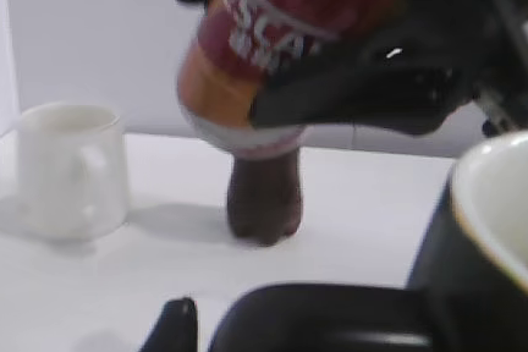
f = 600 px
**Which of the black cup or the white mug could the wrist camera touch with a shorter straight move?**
The black cup.

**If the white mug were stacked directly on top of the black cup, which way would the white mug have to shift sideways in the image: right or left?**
Right.

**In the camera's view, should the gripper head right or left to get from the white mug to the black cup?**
Right.

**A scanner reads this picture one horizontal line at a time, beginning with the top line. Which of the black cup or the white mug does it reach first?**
The white mug.

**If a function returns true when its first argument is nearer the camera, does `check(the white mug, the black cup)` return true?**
No.

